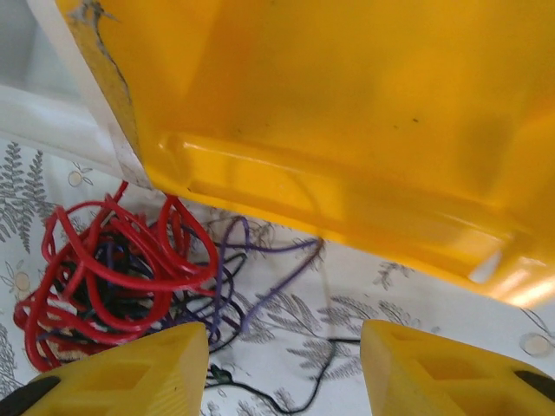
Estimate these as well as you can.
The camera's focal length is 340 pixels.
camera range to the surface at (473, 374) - 6.5 cm.
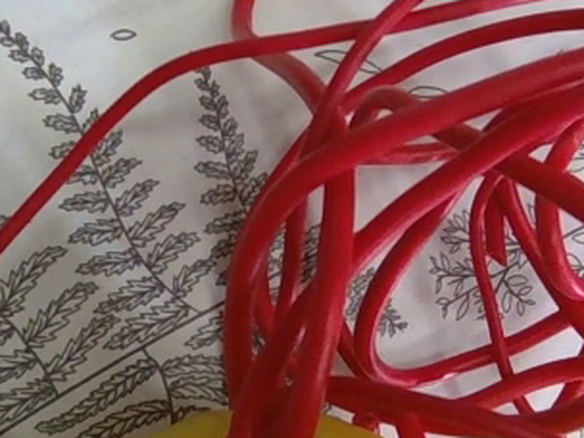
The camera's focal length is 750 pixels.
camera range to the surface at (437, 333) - 11.2 cm.
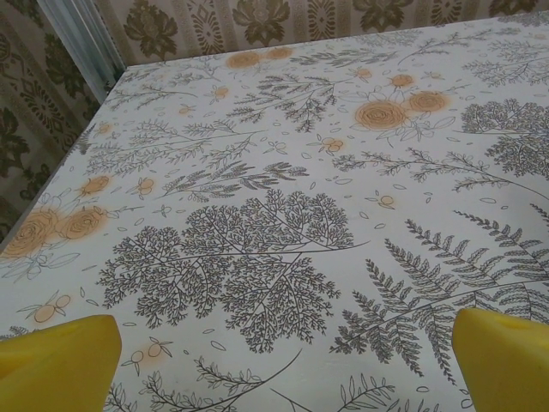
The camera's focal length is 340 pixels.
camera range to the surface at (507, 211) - 19.3 cm.
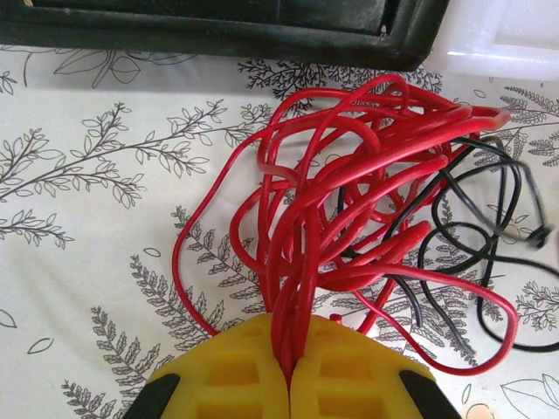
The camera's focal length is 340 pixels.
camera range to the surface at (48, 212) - 10.2 cm.
